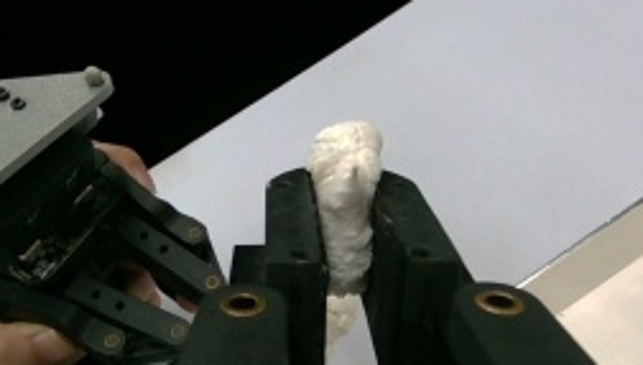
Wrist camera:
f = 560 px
(1) Which object lies further away from the lens, the surface at (x=368, y=230) or the surface at (x=118, y=350)?
A. the surface at (x=368, y=230)
B. the surface at (x=118, y=350)
Solution: B
(2) Which object lies further away from the lens, the surface at (x=373, y=251) or the surface at (x=116, y=361)?
A. the surface at (x=373, y=251)
B. the surface at (x=116, y=361)
Solution: B
(3) Which object lies further away from the lens, the surface at (x=424, y=93) or the end marshmallow at (x=348, y=192)?
A. the end marshmallow at (x=348, y=192)
B. the surface at (x=424, y=93)
Solution: B
(4) Which object lies further away from the lens, the surface at (x=8, y=248) or the surface at (x=335, y=213)?
A. the surface at (x=8, y=248)
B. the surface at (x=335, y=213)
Solution: A
(5) Please compute the straight-line distance between the surface at (x=373, y=251) and the surface at (x=424, y=93).
A. 30 cm
B. 60 cm
Solution: A
(6) Please estimate how far the surface at (x=8, y=248) lies from the end marshmallow at (x=348, y=192).
A. 5 cm
B. 8 cm
C. 15 cm
Solution: C
